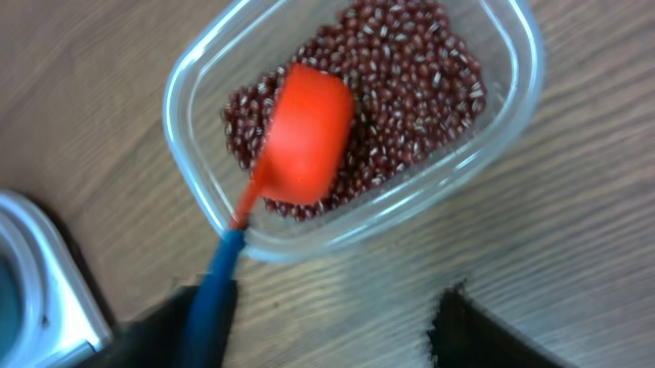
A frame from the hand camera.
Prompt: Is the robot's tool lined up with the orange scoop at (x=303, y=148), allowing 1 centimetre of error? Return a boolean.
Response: False

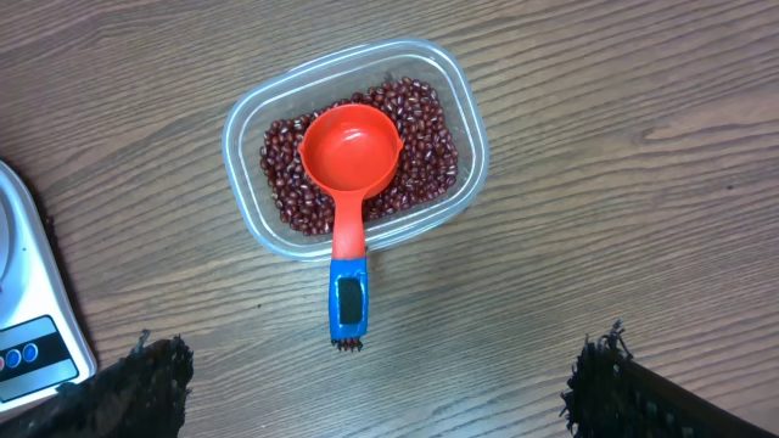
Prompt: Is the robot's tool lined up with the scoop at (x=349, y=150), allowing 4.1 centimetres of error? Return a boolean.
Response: True

